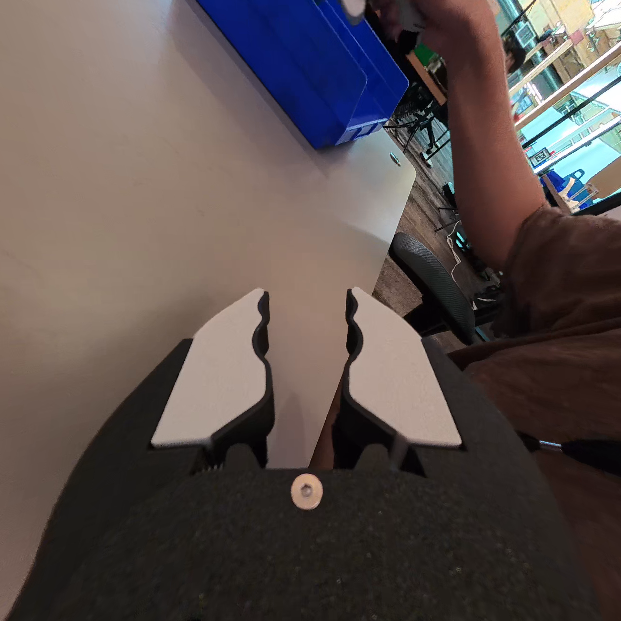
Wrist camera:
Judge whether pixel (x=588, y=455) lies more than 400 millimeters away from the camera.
no
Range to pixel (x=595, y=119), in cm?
391.4 centimeters
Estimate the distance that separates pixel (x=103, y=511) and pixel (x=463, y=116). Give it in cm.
45.1 centimeters
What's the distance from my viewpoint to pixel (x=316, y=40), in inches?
11.3 inches
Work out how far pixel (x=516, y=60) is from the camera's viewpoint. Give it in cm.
283.4 centimeters
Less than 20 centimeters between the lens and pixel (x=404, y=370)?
yes
